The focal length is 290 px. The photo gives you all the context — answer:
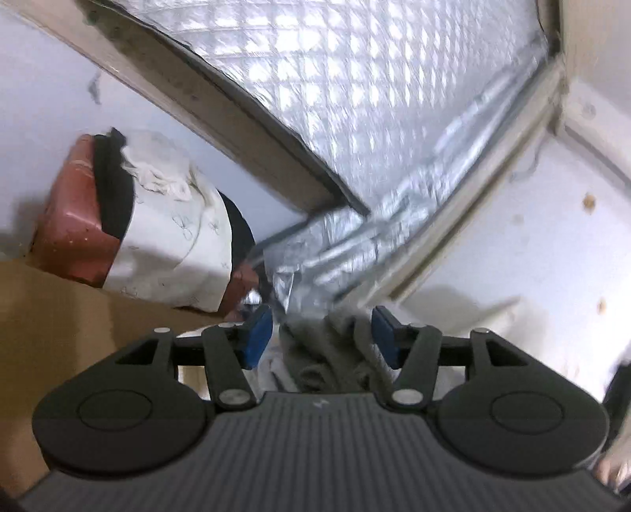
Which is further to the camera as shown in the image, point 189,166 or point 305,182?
point 305,182

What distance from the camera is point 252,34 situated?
430 millimetres

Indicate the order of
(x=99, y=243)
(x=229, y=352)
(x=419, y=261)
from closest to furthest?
(x=229, y=352) < (x=99, y=243) < (x=419, y=261)

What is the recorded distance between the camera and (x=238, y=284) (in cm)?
55.3

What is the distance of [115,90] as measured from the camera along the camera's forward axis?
425mm

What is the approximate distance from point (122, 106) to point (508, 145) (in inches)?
59.76

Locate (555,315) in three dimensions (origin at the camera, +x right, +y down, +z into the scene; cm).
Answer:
(114.0, 30.5, 103.2)

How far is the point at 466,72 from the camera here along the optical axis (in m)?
0.814

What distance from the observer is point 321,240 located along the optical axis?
1.046m

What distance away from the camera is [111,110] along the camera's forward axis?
44.8cm

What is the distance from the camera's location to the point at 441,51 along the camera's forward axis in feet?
2.187

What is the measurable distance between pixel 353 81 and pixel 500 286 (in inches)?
45.97

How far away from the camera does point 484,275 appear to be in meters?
1.267

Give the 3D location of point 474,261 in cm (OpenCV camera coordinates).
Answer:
(78.2, 4.6, 131.6)

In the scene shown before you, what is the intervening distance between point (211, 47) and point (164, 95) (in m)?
0.166

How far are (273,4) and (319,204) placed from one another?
68.8 centimetres

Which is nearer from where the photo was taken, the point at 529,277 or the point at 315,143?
the point at 315,143

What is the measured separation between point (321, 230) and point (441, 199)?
52.4 cm

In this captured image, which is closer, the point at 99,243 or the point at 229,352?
the point at 229,352

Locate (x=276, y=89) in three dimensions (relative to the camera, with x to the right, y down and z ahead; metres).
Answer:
(-0.085, -0.325, 0.513)

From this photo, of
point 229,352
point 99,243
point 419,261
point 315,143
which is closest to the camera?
point 229,352

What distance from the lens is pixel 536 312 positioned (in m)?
0.906

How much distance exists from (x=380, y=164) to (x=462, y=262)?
0.873m
